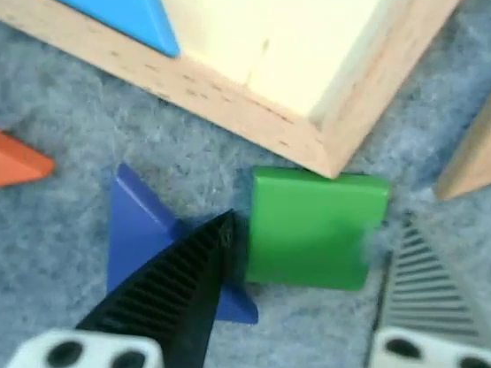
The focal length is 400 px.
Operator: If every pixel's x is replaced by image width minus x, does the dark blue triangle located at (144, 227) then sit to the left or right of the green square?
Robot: Right
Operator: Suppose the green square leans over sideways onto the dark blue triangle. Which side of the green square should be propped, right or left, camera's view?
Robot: Left
